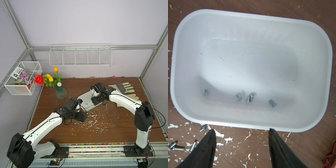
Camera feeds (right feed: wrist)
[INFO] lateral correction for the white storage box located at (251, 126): Right.
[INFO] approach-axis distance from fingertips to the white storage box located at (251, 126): 40 millimeters.
